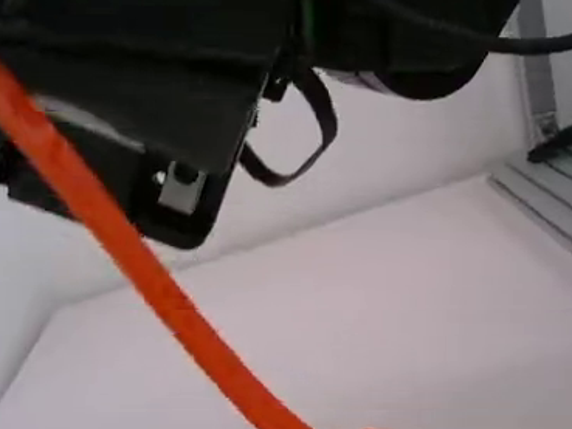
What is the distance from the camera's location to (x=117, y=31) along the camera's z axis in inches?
3.51

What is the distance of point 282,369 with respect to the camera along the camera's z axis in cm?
59.6

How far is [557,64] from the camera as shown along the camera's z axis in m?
0.795

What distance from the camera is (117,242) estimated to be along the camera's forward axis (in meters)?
0.089

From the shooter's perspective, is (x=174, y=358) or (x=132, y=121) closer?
(x=132, y=121)

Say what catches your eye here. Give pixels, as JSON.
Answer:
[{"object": "strap", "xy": [168, 299]}]

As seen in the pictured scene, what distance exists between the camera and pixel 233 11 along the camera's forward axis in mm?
108

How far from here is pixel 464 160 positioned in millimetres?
887

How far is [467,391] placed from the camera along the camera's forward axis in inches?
18.50

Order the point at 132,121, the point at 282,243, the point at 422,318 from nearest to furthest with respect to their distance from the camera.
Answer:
1. the point at 132,121
2. the point at 422,318
3. the point at 282,243

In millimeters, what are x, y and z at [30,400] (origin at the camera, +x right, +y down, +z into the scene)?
(-287, 212, 718)

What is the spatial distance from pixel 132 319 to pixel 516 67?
62.6 cm

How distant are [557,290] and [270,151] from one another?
0.463m

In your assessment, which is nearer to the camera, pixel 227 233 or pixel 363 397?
pixel 363 397

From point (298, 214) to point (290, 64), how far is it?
2.452ft

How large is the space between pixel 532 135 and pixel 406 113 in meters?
0.182

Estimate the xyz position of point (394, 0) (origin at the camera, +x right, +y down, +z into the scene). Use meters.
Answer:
(0.036, -0.071, 0.203)

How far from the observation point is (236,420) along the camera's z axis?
1.790ft
